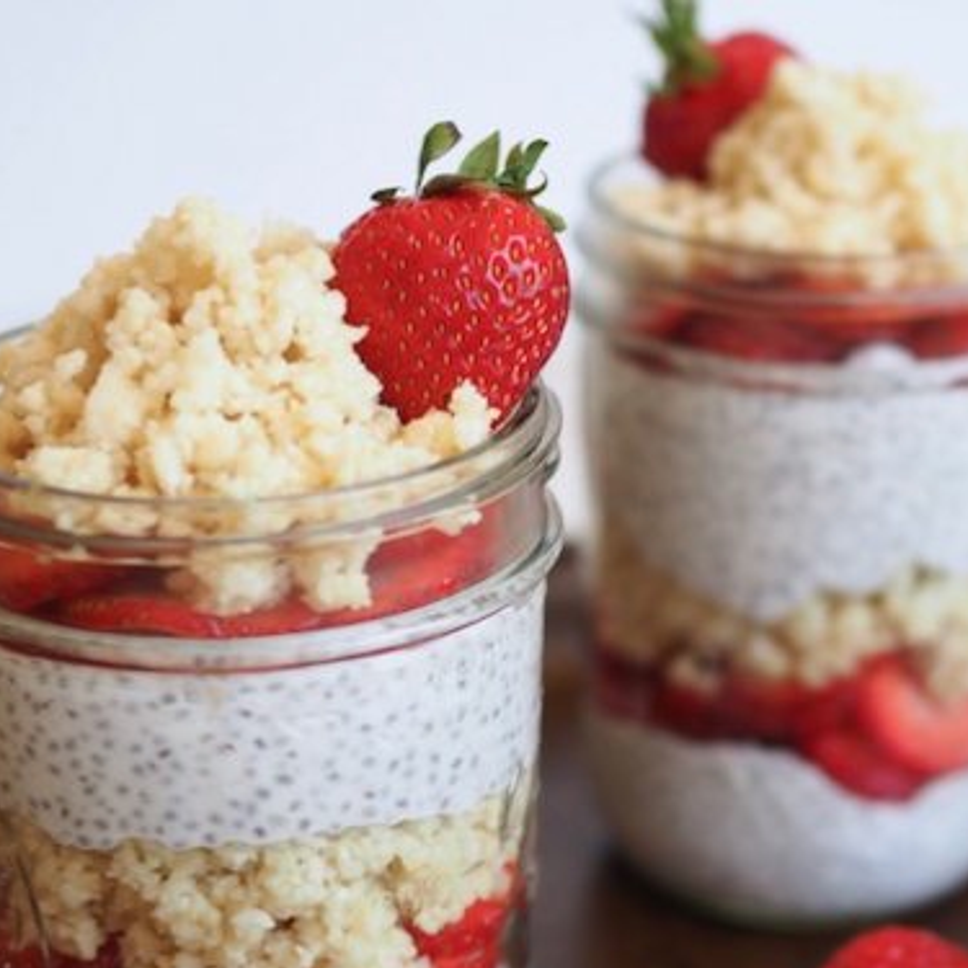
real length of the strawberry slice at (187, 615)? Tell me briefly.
Looks like 3.7 cm.
